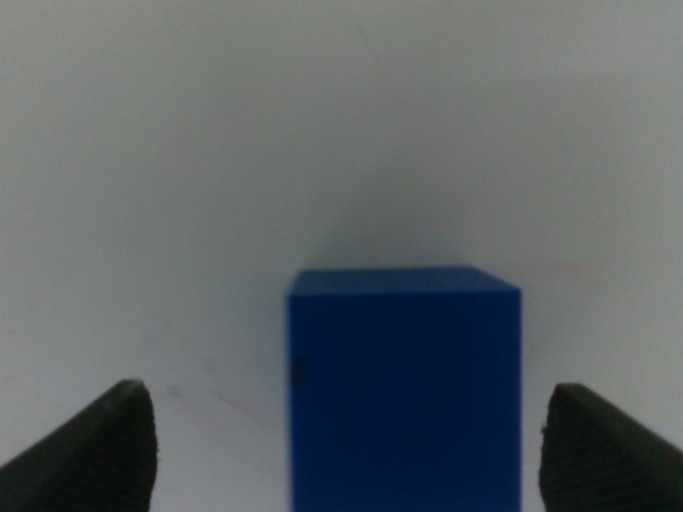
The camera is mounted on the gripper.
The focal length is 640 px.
How far is the blue cube at pixel (403, 384) located from the spot at (64, 70)? Reply in plain English.

Close to 129 millimetres.

How much greater is the camera distance to the spot at (539, 93) than to the blue cube at pixel (403, 384)? Reply in plain English.

44 millimetres.

From where this photo was taken, how far away is the spot at (524, 168)? Reply in plain English.

About 182 millimetres.

